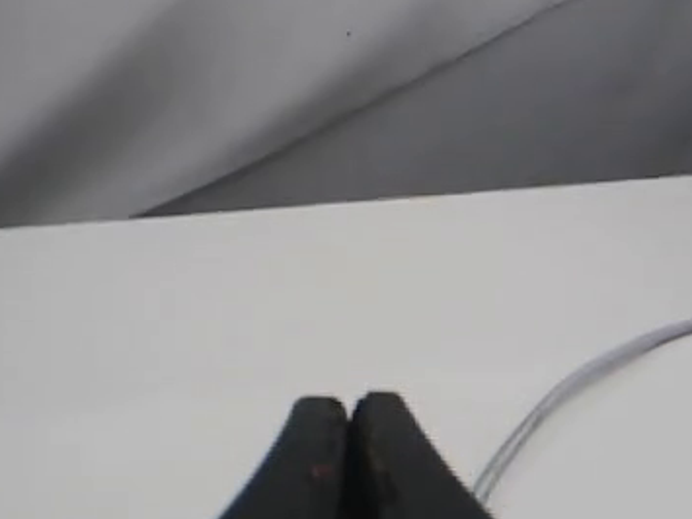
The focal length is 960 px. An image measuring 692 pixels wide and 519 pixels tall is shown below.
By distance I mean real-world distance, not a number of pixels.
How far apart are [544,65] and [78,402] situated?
0.657m

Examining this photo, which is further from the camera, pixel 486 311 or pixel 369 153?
pixel 369 153

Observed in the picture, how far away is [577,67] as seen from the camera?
996mm

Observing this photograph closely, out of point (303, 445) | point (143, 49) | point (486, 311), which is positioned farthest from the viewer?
point (143, 49)

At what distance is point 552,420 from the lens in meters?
0.470

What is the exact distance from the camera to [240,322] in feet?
1.850

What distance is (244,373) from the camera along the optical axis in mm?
515

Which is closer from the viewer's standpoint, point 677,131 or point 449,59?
point 449,59

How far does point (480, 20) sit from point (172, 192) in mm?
350

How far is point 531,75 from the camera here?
988 millimetres

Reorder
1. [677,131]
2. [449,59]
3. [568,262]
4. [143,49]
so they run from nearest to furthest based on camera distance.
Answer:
1. [568,262]
2. [143,49]
3. [449,59]
4. [677,131]

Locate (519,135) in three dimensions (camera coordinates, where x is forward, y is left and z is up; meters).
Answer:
(1.014, -0.184, 0.131)

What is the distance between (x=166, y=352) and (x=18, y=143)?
446 mm

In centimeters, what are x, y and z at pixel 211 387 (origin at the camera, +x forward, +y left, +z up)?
(50.5, 7.1, -6.7)

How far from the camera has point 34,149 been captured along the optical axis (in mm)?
902

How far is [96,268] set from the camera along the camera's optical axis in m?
0.632

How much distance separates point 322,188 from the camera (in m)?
0.986

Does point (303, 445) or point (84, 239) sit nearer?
point (303, 445)

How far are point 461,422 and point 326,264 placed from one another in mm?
188

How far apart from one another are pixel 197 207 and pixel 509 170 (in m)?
0.334

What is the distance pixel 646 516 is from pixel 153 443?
0.742 feet

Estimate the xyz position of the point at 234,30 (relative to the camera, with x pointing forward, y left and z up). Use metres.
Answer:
(0.896, 0.104, 0.215)

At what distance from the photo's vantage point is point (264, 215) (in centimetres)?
70.1
